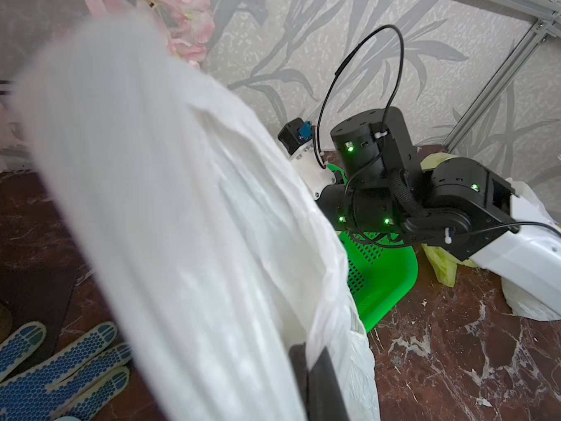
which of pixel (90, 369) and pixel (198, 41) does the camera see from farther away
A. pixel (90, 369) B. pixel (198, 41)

A

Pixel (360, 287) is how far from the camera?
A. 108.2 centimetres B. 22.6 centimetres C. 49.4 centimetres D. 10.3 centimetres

C

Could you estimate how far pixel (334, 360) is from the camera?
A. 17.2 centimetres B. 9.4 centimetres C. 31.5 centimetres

B

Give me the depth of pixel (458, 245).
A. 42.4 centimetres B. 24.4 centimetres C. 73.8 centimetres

B

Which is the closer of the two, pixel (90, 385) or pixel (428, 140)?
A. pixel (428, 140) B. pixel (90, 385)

B

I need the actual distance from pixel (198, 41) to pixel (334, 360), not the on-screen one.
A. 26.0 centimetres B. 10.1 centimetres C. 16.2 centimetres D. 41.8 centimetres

A

